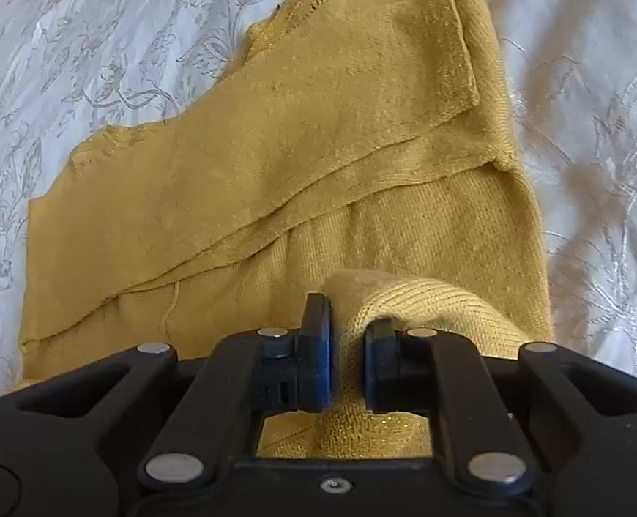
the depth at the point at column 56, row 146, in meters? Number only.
0.476
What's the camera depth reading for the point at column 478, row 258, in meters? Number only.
0.193
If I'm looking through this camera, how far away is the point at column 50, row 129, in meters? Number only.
0.497
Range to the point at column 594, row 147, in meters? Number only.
0.181
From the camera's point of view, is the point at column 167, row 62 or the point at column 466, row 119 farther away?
point at column 167, row 62
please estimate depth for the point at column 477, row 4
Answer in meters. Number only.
0.224
